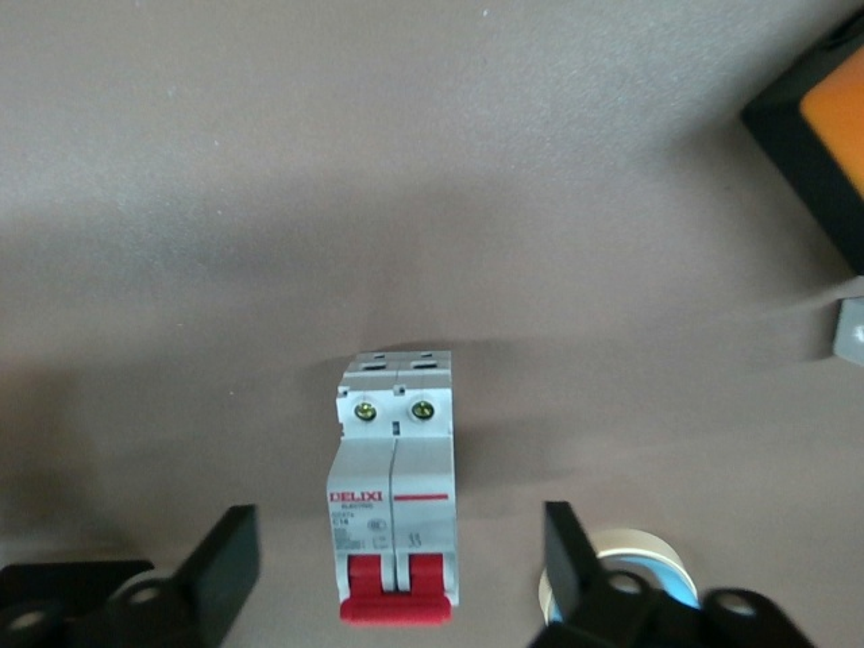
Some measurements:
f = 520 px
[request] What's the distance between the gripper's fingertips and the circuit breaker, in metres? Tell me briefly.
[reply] About 0.019 m.
